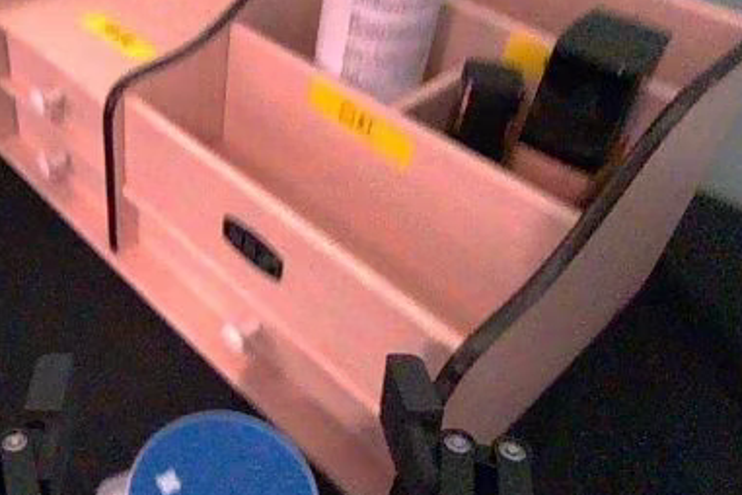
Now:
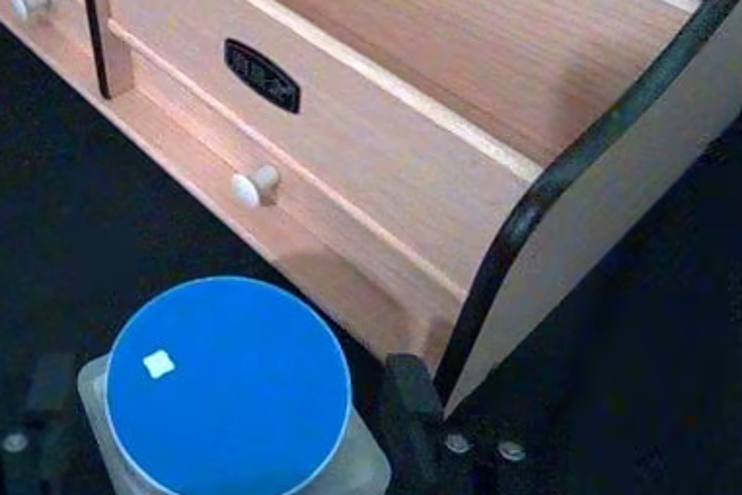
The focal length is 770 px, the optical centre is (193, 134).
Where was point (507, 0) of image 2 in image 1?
[444, 199]
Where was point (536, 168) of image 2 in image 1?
[458, 339]
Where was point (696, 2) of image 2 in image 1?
[579, 213]
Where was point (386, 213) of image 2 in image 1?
[348, 366]
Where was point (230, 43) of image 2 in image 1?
[228, 219]
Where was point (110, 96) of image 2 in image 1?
[118, 249]
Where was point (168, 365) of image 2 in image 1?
[176, 483]
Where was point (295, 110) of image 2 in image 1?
[278, 278]
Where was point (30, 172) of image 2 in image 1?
[46, 312]
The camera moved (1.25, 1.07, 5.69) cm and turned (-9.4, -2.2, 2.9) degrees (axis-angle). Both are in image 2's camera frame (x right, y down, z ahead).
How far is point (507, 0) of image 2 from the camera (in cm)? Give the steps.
Same point in image 1: (444, 199)
Lens distortion: small
With the camera's turn undone = (444, 199) rotated by (9.4, 2.2, -2.9) degrees = (477, 59)
Parallax in y = 59 − 0 = 59 px
Pixels from centre = 59 − 134 = -75 px
Depth = (focal length × move down − pixels from centre × move ahead) ÷ parallax = (770 × 1.07 − (-75) × 5.69) ÷ 59 = (823.9 − (-426.75)) ÷ 59 = 1250.65 ÷ 59 = 21.2 cm
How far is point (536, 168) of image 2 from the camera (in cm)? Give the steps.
Same point in image 1: (458, 339)
Lens distortion: small
With the camera's turn undone = (458, 339) rotated by (9.4, 2.2, -2.9) degrees = (490, 196)
Parallax in x = 490 − 536 = -46 px
Pixels from centre = 490 − 193 = 297 px
Depth = (focal length × move right − pixels from centre × move ahead) ÷ parallax = (770 × 1.25 − 297 × 5.69) ÷ (-46) = (962.5 − 1689.93) ÷ (-46) = -727.43 ÷ (-46) = 15.8 cm
